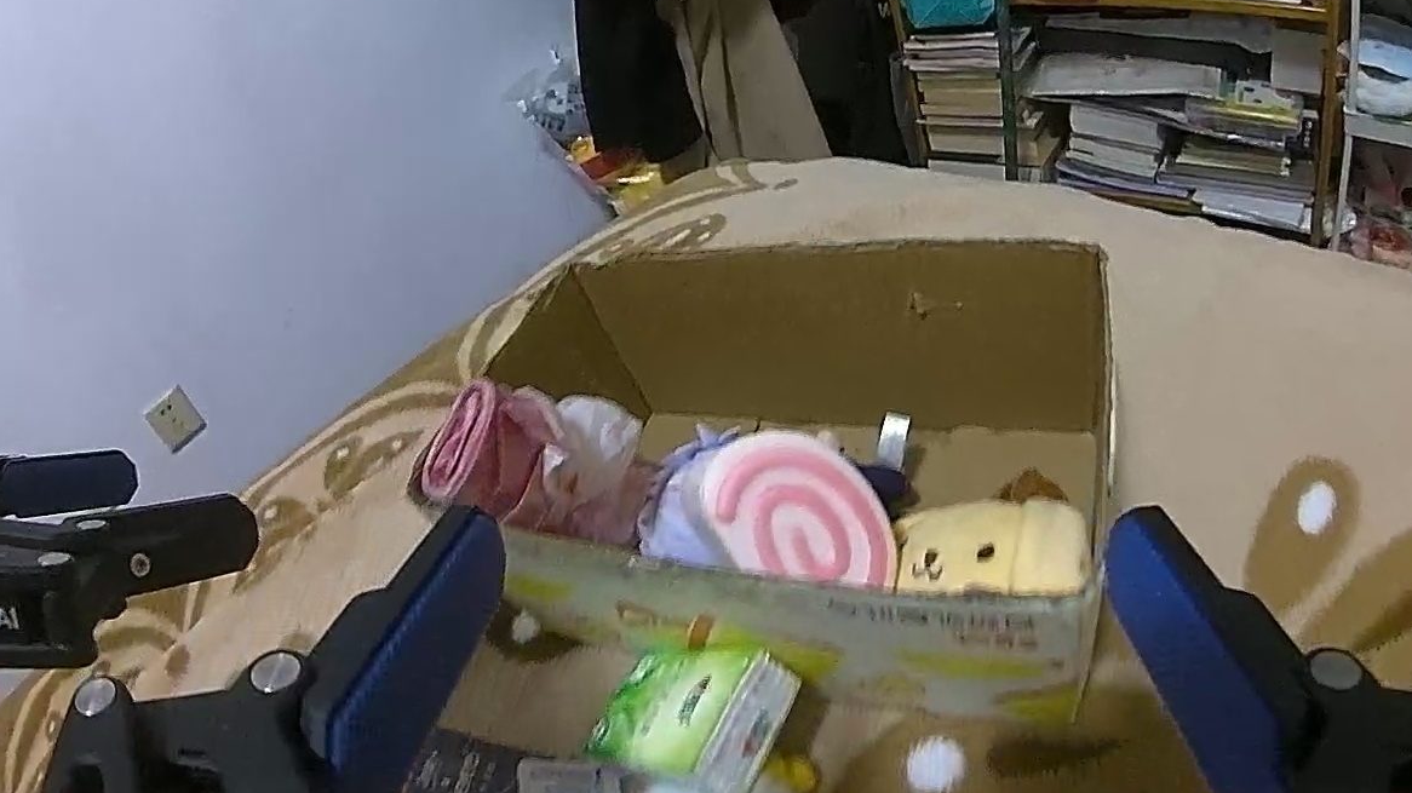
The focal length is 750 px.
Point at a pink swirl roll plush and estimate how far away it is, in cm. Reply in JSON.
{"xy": [792, 511], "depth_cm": 23.5}
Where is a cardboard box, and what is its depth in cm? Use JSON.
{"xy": [987, 342], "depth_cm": 30.2}
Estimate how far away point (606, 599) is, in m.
0.244
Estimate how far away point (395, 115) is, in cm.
111.2
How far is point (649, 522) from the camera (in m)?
0.281
